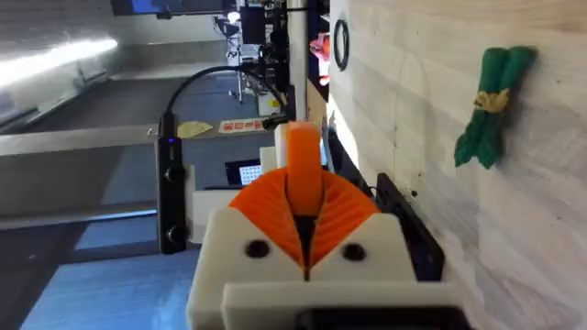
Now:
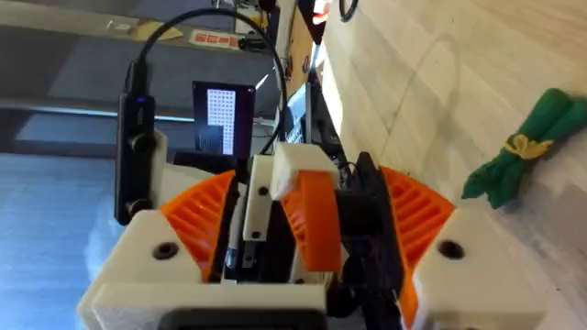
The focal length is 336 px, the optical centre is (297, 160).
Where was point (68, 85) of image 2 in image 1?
[117, 192]
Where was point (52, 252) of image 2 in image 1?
out of view
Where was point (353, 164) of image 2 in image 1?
[374, 188]
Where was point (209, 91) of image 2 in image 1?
[241, 169]
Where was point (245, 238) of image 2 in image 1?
hidden
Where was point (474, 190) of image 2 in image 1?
[462, 155]
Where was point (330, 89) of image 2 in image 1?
[344, 131]
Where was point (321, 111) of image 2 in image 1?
[340, 154]
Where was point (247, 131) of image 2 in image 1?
hidden
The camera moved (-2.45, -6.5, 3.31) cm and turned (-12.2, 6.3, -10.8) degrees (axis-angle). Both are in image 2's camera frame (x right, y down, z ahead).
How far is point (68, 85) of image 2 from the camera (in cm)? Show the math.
Match in image 1: (117, 192)
Lens distortion: small
Corrected for the turn = (117, 192) rotated by (12.2, -6.3, 10.8) degrees = (67, 79)
Shift in y = 79 - 85 = -6 px, too small to triangulate
Estimated depth ≈ 308.5 cm
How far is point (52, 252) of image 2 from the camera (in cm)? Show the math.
Match in image 1: out of view, so can't triangulate
Estimated depth ≈ 228.2 cm
